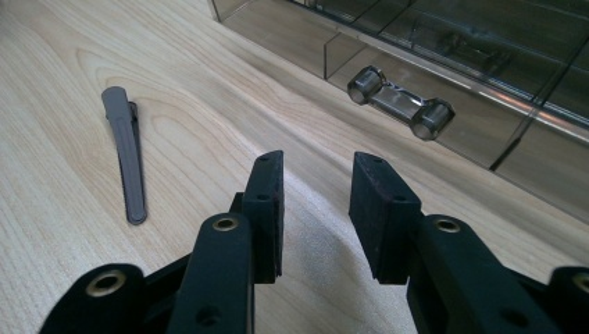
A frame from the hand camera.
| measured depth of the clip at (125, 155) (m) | 0.145 |
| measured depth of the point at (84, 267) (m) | 0.116 |
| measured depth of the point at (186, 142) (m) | 0.152 |
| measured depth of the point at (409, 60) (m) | 0.098 |
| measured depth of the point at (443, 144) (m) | 0.130 |
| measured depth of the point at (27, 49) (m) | 0.208 |
